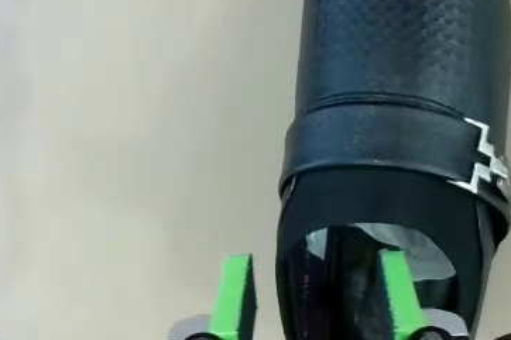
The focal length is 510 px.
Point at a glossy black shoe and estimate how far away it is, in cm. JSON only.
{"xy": [395, 164], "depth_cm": 15.4}
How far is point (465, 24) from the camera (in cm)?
17.1
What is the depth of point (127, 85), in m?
0.274
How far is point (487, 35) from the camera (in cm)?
17.6
